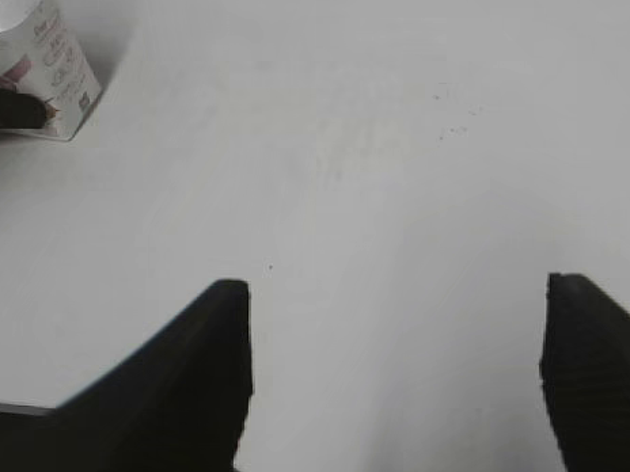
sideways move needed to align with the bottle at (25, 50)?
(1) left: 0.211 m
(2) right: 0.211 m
(1)
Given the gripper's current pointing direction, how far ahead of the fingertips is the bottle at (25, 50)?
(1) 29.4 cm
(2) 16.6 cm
(1)
